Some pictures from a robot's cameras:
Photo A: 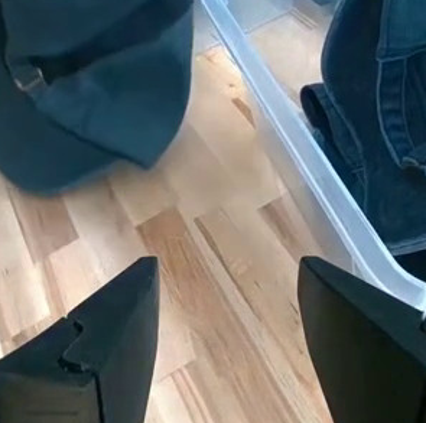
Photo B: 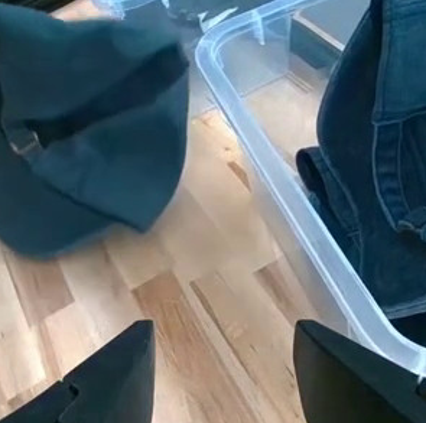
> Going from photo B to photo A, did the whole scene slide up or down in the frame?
up
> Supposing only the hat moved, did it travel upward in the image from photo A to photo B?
no
